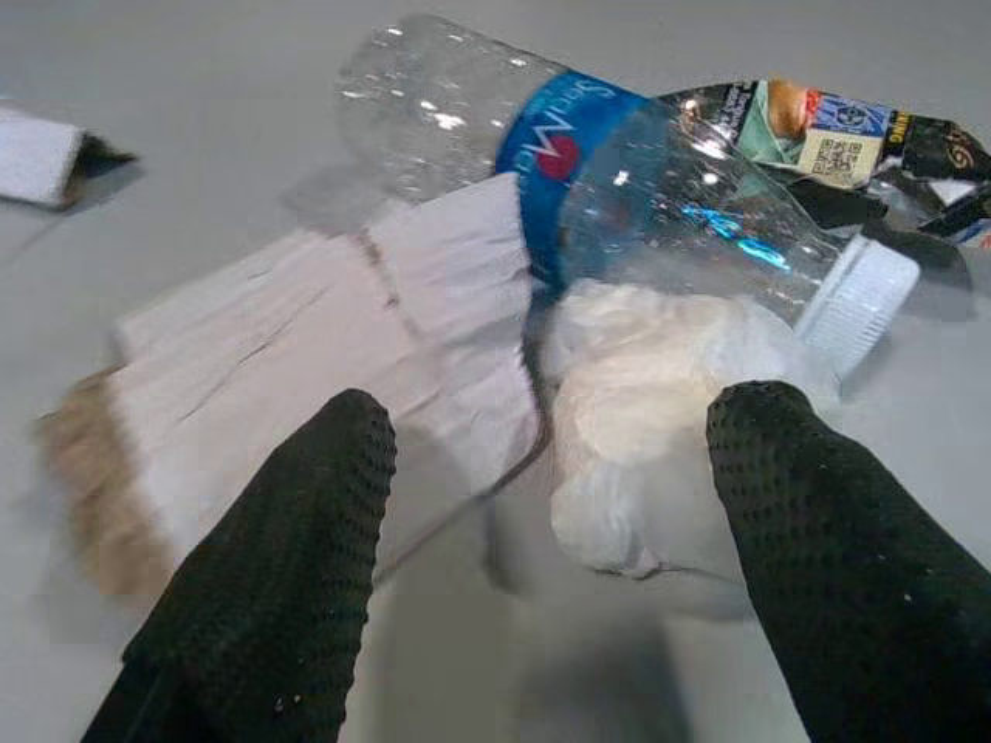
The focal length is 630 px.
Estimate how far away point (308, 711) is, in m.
0.07
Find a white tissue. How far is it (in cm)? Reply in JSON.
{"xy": [641, 359], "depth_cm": 12.1}
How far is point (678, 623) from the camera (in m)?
0.10
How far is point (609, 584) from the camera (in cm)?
10.9
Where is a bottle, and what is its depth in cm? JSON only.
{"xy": [638, 194], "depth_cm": 14.1}
